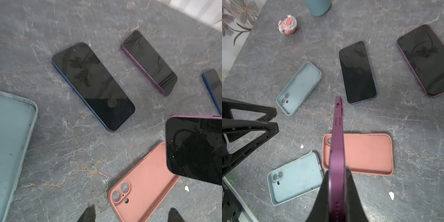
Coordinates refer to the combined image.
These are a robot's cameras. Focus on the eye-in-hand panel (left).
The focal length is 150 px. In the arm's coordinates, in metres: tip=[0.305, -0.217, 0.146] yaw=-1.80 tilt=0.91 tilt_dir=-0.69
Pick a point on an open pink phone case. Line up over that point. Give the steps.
Open pink phone case: at (144, 186)
Going straight down, the gripper lands at: (82, 198)
Error right in the image ≈ 0.103 m
Error up in the image ≈ 0.012 m
Image right, in the arm's axes = (cos(yaw), sin(yaw)) = (cos(-1.80), sin(-1.80)) = (-0.227, -0.974)
Image up, in the arm's axes = (-sin(yaw), cos(yaw)) = (0.974, -0.227)
Move = error right · image right + error up · image up = 0.103 · (-0.227, -0.974) + 0.012 · (0.974, -0.227) = (-0.012, -0.103) m
Target = tip + move = (0.305, -0.217) + (-0.012, -0.103) = (0.293, -0.320) m
Distance to move = √((-0.012)² + (-0.103)²) = 0.104 m
Lined up to begin with (within 0.02 m)? 0.104 ≥ 0.02, so no
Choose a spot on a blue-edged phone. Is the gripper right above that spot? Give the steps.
Blue-edged phone: at (93, 86)
Going straight down, the gripper lands at: (82, 198)
Error right in the image ≈ 0.000 m
Error up in the image ≈ 0.161 m
Image right, in the arm's axes = (cos(yaw), sin(yaw)) = (cos(-1.80), sin(-1.80)) = (-0.227, -0.974)
Image up, in the arm's axes = (-sin(yaw), cos(yaw)) = (0.974, -0.227)
Move = error right · image right + error up · image up = 0.000 · (-0.227, -0.974) + 0.161 · (0.974, -0.227) = (0.157, -0.037) m
Target = tip + move = (0.305, -0.217) + (0.157, -0.037) = (0.462, -0.254) m
Distance to move = √(0.157² + (-0.037)²) = 0.161 m
Lined up (within 0.02 m)? 0.161 ≥ 0.02, so no
